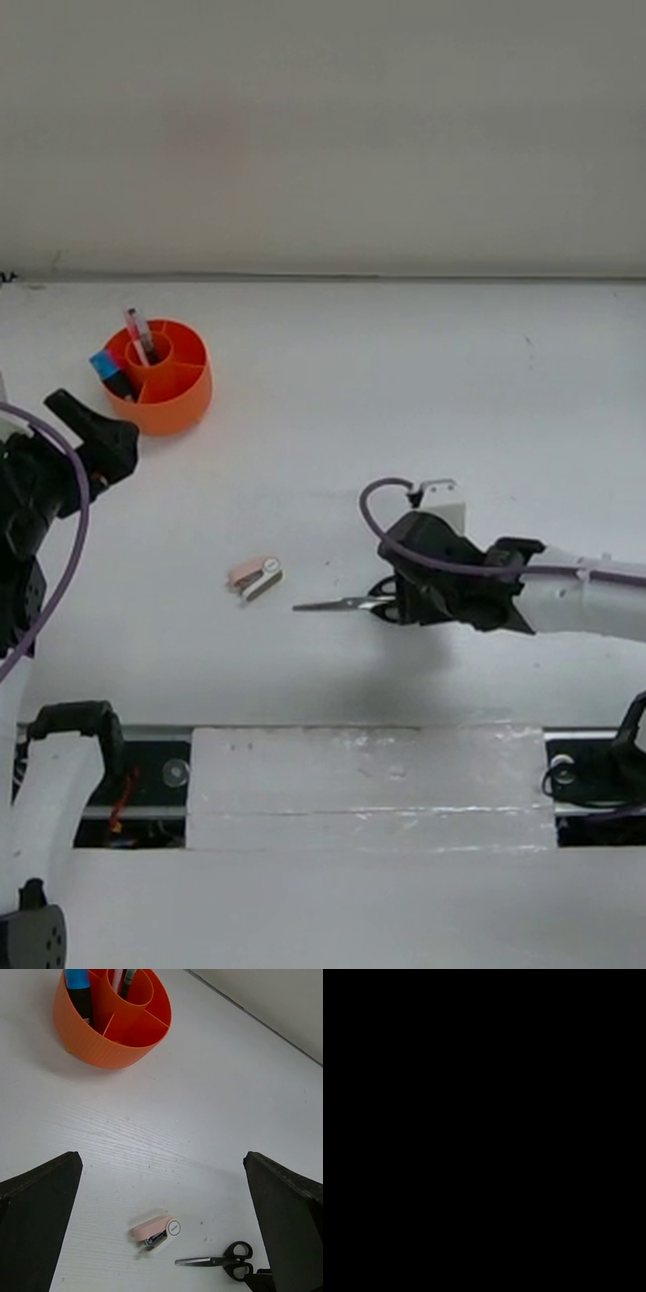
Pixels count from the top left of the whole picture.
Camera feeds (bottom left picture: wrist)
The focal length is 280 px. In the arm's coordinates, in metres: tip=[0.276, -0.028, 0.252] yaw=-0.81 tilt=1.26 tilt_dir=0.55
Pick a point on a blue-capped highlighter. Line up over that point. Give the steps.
Blue-capped highlighter: pixel (78, 984)
Where the gripper would land: (64, 1190)
Gap right in the picture ≈ -0.032 m (as if seen from straight overhead; perspective puts the point's pixel right of the landing spot)
Gap up in the picture ≈ 0.218 m
Picture right, in the arm's axes = (cos(yaw), sin(yaw)) = (cos(-0.81), sin(-0.81)) = (0.689, -0.724)
Picture up, in the arm's axes = (-sin(yaw), cos(yaw)) = (0.724, 0.689)
Move = gap right · picture right + gap up · picture up = -0.032 · (0.689, -0.724) + 0.218 · (0.724, 0.689) = (0.136, 0.173) m
Goal = tip + move = (0.276, -0.028) + (0.136, 0.173) = (0.412, 0.145) m
Length of the move = √(0.136² + 0.173²) = 0.220 m
Lined up already (within 0.02 m)? 0.220 ≥ 0.02, so no
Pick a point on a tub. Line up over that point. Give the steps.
Tub: pixel (113, 1017)
Where the gripper would land: (64, 1190)
Gap right in the picture ≈ 0.018 m
Gap up in the picture ≈ 0.207 m
Picture right, in the arm's axes = (cos(yaw), sin(yaw)) = (cos(-0.81), sin(-0.81)) = (0.689, -0.724)
Picture up, in the arm's axes = (-sin(yaw), cos(yaw)) = (0.724, 0.689)
Move = gap right · picture right + gap up · picture up = 0.018 · (0.689, -0.724) + 0.207 · (0.724, 0.689) = (0.162, 0.130) m
Goal = tip + move = (0.276, -0.028) + (0.162, 0.130) = (0.438, 0.102) m
Length of the move = √(0.162² + 0.130²) = 0.208 m
Lined up already (within 0.02 m)? 0.208 ≥ 0.02, so no
